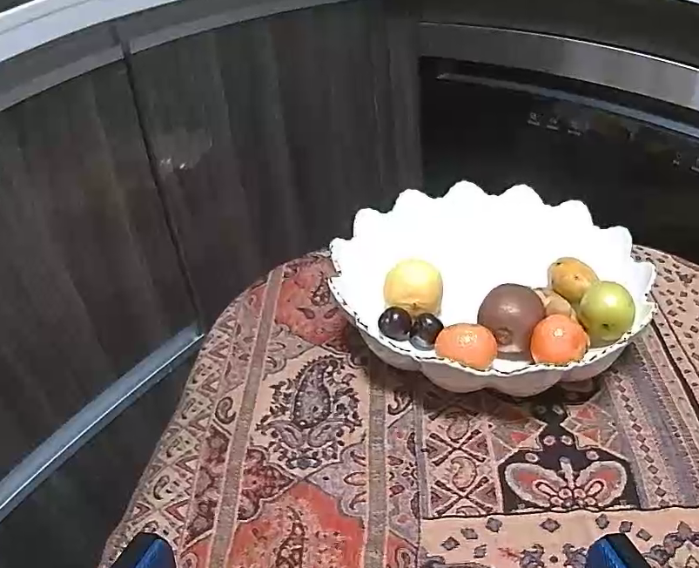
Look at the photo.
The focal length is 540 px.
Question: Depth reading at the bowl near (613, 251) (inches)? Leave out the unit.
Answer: 18.6

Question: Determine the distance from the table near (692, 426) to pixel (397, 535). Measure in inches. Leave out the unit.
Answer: 10.0

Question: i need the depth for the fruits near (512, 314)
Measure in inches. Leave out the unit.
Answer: 16.1

